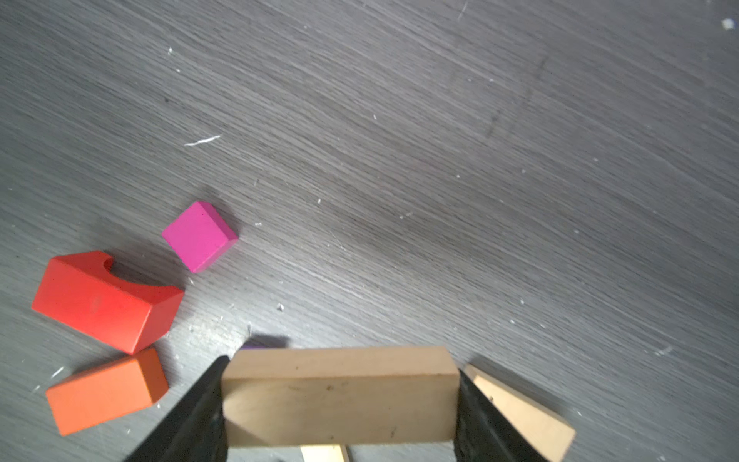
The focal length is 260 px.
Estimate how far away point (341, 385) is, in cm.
7.2
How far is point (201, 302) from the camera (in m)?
0.17
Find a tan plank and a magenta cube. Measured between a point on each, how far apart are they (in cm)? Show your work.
Tan plank: at (337, 395), depth ≈ 7.3 cm
Magenta cube: at (198, 235), depth ≈ 15.5 cm
Difference in the image plane ≈ 9.8 cm
Depth difference = 15.5 − 7.3 = 8.2 cm
Straight-line distance = √(difference in the image plane² + depth difference²) = √(9.8² + 8.2²) = 12.8 cm
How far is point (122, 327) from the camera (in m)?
0.14
